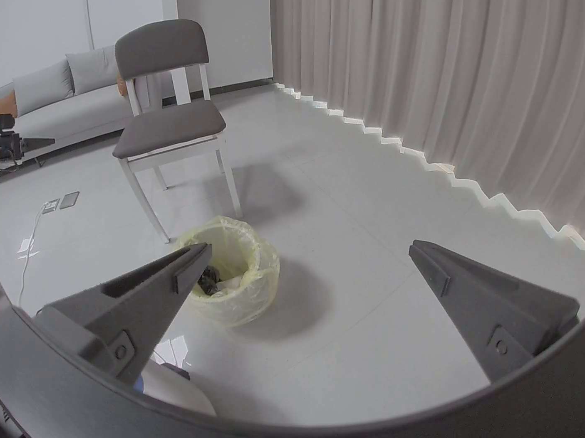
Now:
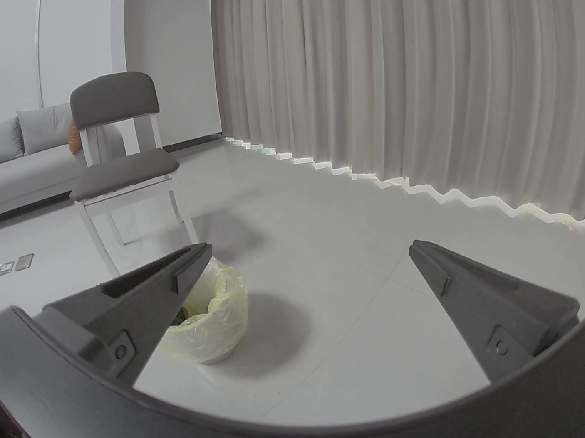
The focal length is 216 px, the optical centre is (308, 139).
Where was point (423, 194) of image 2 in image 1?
[467, 190]
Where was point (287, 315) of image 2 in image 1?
[311, 287]
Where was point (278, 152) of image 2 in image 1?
[329, 108]
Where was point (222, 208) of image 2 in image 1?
[265, 162]
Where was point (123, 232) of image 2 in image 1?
[167, 177]
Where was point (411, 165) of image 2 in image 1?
[464, 154]
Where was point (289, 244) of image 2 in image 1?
[326, 214]
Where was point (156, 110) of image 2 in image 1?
[205, 60]
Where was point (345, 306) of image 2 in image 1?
[367, 290]
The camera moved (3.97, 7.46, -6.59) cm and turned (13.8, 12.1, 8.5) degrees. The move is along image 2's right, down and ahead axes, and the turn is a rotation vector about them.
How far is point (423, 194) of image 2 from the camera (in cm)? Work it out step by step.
In image 1: (467, 190)
Lens distortion: too large to triangulate
Depth ~ 117.5 cm
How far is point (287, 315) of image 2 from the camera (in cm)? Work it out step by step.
In image 1: (311, 287)
Lens distortion: too large to triangulate
Depth ~ 55.0 cm
